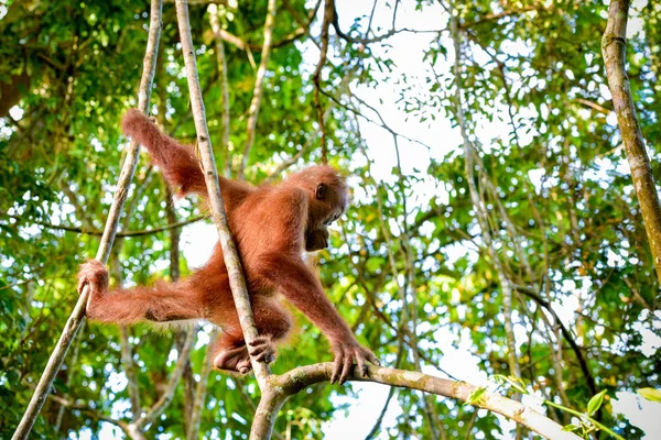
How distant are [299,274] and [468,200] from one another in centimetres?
809

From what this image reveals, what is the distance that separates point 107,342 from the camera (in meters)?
14.4

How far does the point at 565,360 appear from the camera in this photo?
38.5 feet

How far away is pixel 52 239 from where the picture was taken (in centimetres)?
1202

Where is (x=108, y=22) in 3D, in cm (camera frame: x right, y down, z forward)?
(-199, -178, 1329)

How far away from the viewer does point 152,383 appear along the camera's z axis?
16500 mm

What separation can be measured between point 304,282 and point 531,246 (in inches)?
316

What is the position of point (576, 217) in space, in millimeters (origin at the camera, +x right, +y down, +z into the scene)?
(2083, -23, 12523)

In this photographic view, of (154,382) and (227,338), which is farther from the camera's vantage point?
(154,382)

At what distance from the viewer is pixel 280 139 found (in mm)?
17359

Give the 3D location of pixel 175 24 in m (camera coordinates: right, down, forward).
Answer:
(-1.66, -2.09, 15.85)

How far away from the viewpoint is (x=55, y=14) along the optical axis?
12.9 m

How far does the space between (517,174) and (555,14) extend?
5.88 ft

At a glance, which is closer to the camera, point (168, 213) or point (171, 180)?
point (171, 180)

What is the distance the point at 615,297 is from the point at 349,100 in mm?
2794

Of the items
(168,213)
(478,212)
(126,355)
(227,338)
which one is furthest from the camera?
(168,213)

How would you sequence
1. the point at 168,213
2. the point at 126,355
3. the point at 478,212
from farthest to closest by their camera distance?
the point at 168,213, the point at 126,355, the point at 478,212

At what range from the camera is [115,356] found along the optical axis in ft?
51.6

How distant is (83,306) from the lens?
23.5 feet

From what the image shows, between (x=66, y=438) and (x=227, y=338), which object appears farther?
(x=66, y=438)

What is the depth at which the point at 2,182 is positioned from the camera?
33.5 ft

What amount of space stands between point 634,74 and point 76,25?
5179 millimetres

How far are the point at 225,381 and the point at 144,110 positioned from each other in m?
7.15
